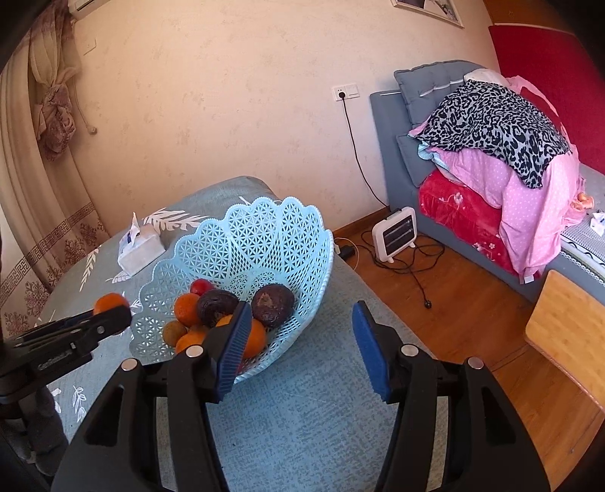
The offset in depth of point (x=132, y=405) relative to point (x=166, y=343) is -13 cm.
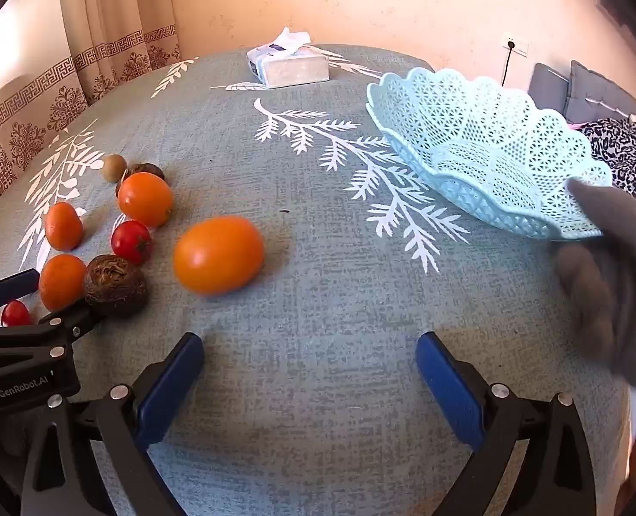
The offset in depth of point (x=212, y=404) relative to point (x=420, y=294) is -3 cm.
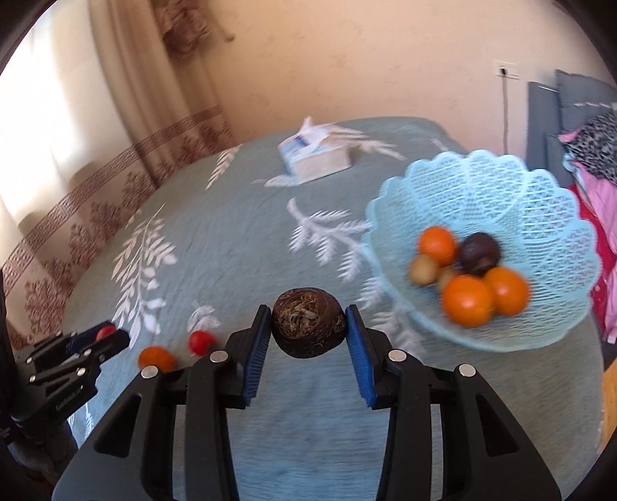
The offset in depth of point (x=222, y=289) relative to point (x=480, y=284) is 13 cm.
